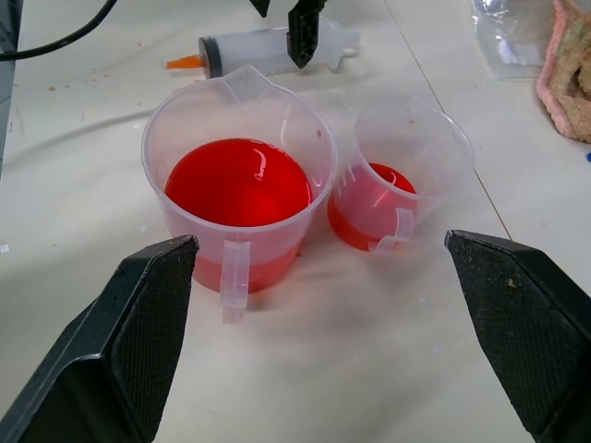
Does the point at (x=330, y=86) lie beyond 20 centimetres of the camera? yep
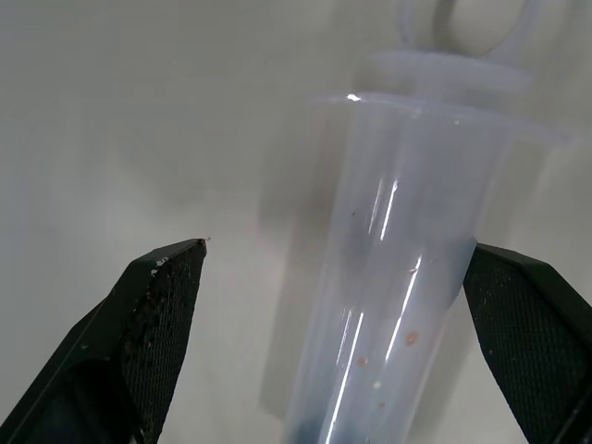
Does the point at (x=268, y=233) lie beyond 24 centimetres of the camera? nope
